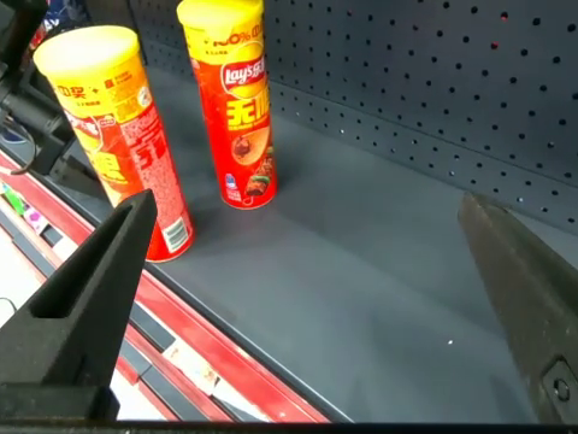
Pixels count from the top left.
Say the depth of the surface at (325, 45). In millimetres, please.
469 millimetres
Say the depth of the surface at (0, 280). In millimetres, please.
1426 millimetres
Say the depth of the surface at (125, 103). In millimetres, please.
271 millimetres
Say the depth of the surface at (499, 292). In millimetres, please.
107 millimetres
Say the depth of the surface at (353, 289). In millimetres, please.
370 millimetres
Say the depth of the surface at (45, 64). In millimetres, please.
251 millimetres
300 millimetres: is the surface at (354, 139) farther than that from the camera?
yep
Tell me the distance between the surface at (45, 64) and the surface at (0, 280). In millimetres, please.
1518 millimetres
